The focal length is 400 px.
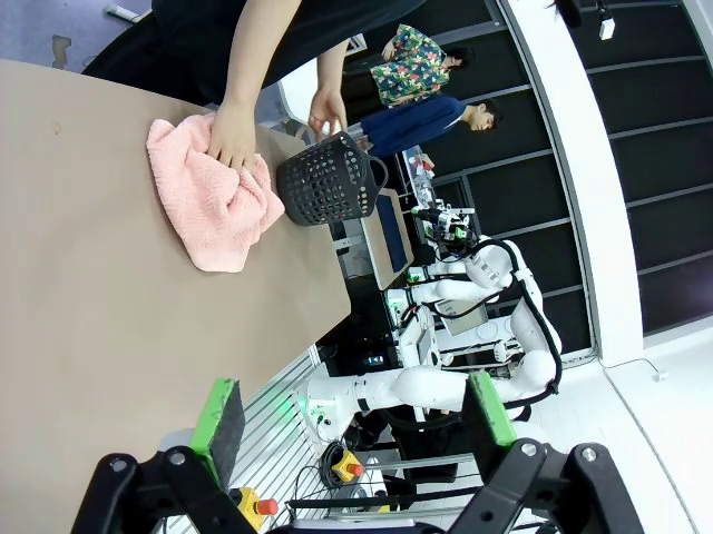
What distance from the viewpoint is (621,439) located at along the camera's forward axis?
2.994m

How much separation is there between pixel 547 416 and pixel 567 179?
2.755m

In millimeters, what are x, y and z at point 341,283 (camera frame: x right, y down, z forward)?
(-46, 30, 1295)

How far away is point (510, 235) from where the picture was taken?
4787 millimetres

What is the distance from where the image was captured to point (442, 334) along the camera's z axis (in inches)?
133.77

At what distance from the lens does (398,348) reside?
218.8cm

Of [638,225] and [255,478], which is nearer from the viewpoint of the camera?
[255,478]

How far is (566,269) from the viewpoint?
182.97 inches

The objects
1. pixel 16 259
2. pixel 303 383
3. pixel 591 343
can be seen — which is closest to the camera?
pixel 16 259

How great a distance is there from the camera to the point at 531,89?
14.228 ft

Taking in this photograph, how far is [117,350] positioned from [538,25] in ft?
17.075

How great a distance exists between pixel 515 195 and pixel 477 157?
66.5cm

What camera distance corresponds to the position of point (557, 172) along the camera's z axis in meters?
4.457

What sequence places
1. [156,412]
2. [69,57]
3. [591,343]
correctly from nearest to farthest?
[156,412] < [69,57] < [591,343]

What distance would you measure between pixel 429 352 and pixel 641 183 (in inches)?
137.08

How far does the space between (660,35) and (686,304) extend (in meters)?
3.475

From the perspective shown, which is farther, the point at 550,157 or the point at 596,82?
the point at 550,157

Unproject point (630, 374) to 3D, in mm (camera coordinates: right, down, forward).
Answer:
(3244, 1192, 3912)

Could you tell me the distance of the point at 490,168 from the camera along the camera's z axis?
4.692 meters

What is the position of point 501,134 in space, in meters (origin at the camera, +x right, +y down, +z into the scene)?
(1.813, -1.735, 4.595)

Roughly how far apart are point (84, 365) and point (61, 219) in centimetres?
18.6

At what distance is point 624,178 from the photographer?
12.933ft

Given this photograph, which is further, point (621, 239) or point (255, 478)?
point (621, 239)
